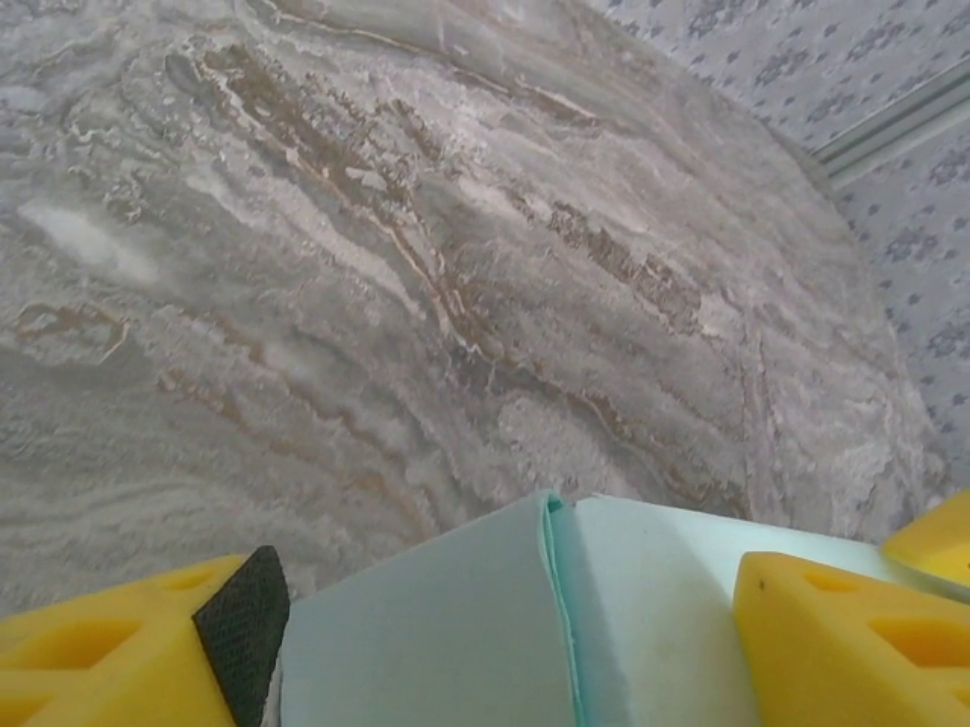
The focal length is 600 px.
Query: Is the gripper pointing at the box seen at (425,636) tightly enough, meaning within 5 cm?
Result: yes
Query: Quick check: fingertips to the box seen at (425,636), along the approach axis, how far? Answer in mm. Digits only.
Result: 7
